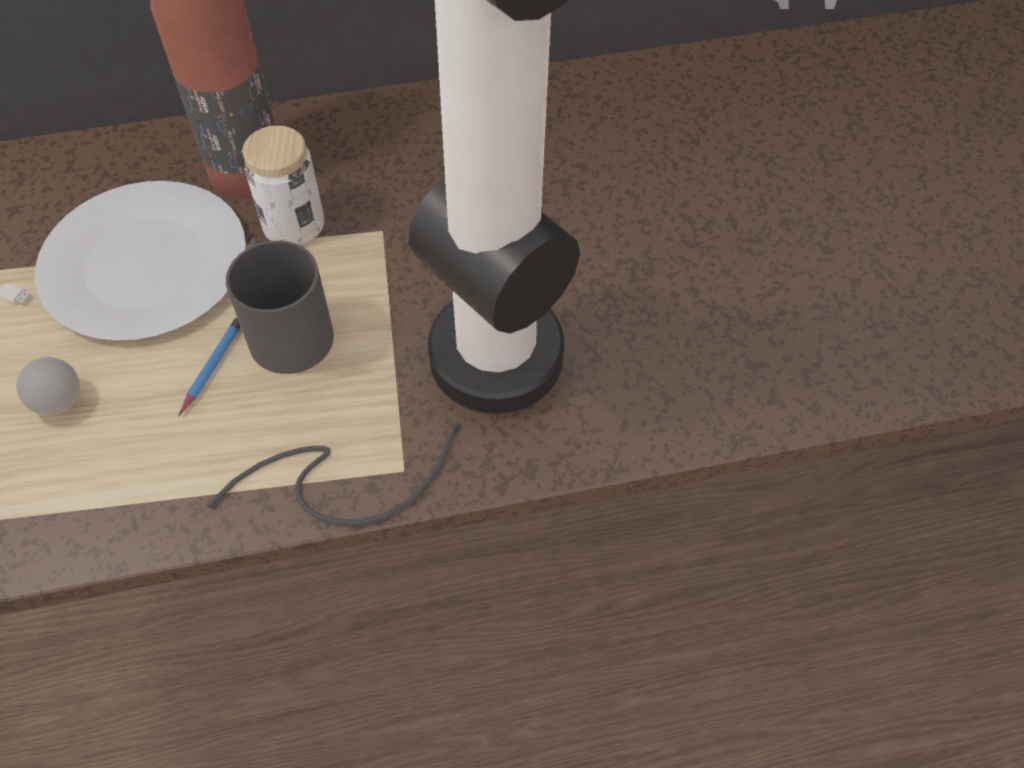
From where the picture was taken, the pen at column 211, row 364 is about 41.2 inches away.
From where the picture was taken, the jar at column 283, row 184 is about 41.8 inches away.
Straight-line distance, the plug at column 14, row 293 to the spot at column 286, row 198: 12.1 inches.
